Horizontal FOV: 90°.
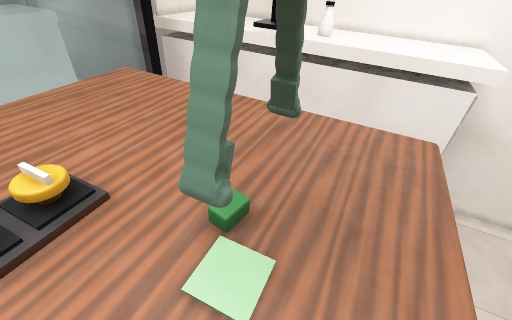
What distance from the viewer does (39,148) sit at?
39.3 cm

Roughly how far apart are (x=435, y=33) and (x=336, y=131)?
104.1 cm

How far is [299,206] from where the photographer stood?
0.328 meters

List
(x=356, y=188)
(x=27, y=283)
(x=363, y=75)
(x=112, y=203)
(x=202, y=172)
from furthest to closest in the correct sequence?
(x=363, y=75)
(x=356, y=188)
(x=112, y=203)
(x=27, y=283)
(x=202, y=172)

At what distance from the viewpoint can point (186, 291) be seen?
0.750 ft

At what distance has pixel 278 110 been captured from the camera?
0.255 metres

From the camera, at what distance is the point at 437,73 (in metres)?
0.905

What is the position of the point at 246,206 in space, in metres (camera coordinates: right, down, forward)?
(-0.011, 0.054, 0.297)

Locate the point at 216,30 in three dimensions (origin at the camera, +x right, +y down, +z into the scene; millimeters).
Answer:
(-18, -58, 114)

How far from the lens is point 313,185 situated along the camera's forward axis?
0.362 meters

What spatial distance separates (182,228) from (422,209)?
30.7 centimetres

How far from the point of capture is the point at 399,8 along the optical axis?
1144 millimetres

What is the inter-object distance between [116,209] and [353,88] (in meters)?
1.023

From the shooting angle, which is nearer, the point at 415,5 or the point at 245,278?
the point at 245,278

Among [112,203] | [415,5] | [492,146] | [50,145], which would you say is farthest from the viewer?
[492,146]

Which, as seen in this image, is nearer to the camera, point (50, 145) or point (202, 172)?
point (202, 172)

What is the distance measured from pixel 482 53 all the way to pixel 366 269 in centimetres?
122.9

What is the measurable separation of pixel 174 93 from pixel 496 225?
6.098 ft

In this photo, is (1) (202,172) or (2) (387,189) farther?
(2) (387,189)

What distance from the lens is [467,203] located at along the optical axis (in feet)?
4.798

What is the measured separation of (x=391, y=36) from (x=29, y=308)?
4.854 ft

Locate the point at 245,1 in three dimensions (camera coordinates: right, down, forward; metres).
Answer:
(-0.005, -0.069, 0.111)

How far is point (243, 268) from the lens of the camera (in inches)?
9.83
